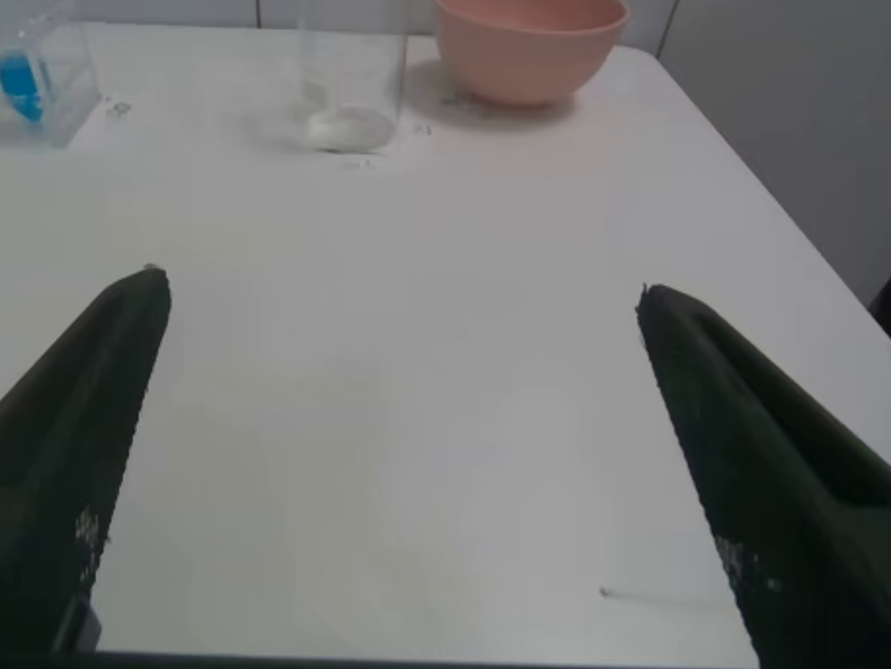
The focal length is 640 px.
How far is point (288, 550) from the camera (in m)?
0.229
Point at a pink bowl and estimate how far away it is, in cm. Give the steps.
Position in the image: (548, 36)
Edges: (438, 40), (618, 40)
Span in the image = 618 - 438 = 180 px
Actual span ≈ 12.8 cm
Depth = focal length × actual span / span in the image = 640 × 12.8 / 180 = 45.5 cm
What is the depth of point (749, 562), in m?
0.087
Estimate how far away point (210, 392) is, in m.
0.282
